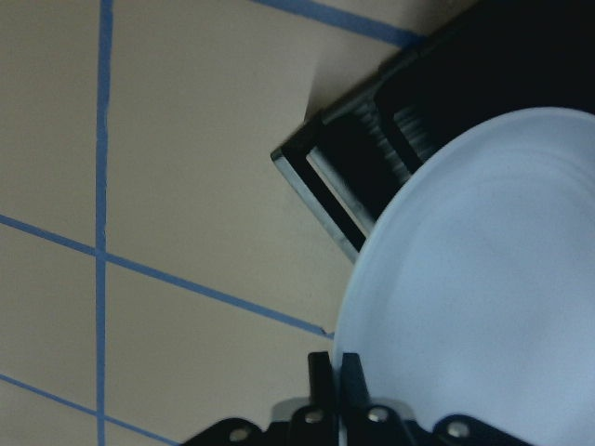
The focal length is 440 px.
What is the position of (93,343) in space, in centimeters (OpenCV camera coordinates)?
(-23.0, 13.2, 47.2)

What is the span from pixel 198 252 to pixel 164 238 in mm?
32

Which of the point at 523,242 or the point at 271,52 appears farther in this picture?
the point at 271,52

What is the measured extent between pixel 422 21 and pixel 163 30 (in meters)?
0.170

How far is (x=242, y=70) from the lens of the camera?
0.292m

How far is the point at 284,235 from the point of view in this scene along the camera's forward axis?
0.343m

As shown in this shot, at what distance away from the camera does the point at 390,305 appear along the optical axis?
0.614 ft

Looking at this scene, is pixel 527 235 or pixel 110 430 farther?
pixel 110 430

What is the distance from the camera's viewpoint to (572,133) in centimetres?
17.8

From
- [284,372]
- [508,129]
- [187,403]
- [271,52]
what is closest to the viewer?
[508,129]

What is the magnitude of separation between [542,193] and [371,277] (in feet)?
0.283

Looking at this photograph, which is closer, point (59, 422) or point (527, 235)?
point (527, 235)

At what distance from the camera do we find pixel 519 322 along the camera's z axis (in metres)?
0.202

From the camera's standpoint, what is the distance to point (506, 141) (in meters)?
0.175

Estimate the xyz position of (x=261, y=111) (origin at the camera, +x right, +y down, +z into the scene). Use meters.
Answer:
(-0.030, -0.076, 0.301)

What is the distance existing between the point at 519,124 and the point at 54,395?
60.2 cm

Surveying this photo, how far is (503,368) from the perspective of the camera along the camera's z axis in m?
0.205

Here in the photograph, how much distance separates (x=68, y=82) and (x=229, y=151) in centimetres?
13.3

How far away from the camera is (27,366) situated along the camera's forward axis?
1.728 ft

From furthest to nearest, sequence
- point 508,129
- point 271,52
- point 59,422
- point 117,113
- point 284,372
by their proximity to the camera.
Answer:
point 59,422 > point 284,372 > point 117,113 > point 271,52 > point 508,129

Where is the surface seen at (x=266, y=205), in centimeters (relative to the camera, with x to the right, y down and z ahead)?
(-3.0, -1.2, 33.2)

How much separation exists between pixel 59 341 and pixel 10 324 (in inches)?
2.46

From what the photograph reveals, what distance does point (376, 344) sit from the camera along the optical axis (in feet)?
0.608
